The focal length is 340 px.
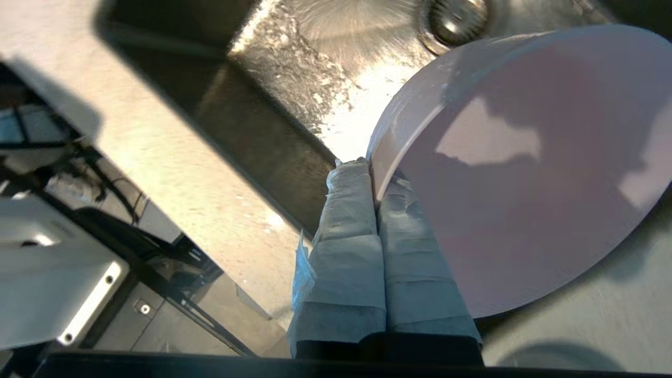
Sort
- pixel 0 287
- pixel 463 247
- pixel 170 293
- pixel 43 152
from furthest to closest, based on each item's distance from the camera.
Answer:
pixel 43 152, pixel 170 293, pixel 0 287, pixel 463 247

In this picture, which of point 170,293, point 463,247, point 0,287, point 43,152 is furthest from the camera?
point 43,152

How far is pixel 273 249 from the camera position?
13.81 inches

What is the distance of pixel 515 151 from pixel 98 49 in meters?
0.392

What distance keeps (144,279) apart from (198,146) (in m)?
0.222

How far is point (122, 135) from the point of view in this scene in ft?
1.160

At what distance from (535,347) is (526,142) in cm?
21.2

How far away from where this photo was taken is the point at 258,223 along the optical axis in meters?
0.346

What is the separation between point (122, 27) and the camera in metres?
0.360

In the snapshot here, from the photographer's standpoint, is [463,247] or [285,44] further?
[285,44]

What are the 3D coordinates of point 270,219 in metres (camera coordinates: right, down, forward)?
(-0.069, 0.030, 0.343)

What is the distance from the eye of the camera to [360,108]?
1.681 feet

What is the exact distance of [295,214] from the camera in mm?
347

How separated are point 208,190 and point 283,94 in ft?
0.794

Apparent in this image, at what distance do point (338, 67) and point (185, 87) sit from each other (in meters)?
0.227

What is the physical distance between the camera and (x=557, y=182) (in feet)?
0.596

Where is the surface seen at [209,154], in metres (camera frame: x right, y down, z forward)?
(-0.129, -0.035, 0.338)

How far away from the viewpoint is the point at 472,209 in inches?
7.72

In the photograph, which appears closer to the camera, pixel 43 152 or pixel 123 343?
pixel 123 343

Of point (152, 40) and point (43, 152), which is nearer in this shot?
point (152, 40)

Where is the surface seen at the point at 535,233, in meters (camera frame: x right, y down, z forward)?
(0.111, 0.025, 0.190)

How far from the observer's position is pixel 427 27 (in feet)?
1.560

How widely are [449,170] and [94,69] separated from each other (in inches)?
14.43
